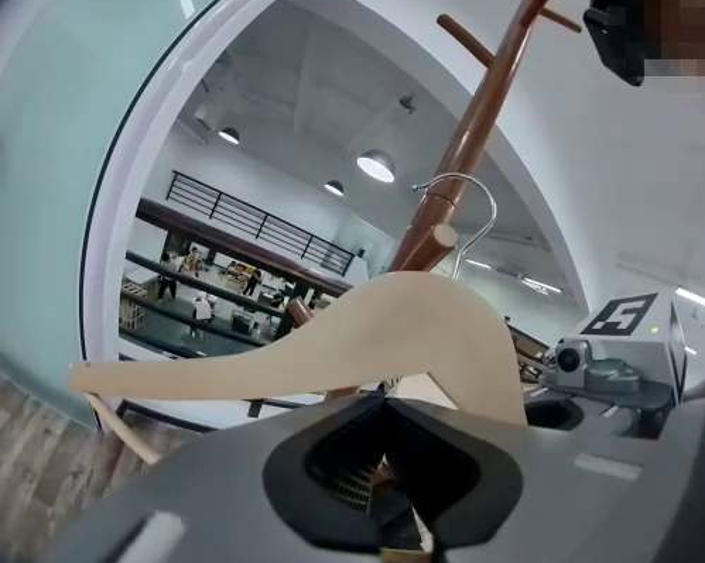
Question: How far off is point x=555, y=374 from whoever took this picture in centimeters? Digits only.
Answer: 11.1

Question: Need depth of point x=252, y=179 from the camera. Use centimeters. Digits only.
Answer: 619.9

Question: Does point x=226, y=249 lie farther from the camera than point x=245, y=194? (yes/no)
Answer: no

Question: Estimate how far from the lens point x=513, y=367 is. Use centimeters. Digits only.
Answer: 7.9

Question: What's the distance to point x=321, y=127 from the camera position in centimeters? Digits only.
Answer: 471.2

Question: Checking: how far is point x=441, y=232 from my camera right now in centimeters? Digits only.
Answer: 11.3

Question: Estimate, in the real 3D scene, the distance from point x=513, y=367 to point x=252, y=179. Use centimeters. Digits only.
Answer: 763.7

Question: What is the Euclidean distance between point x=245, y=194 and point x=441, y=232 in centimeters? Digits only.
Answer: 758.7

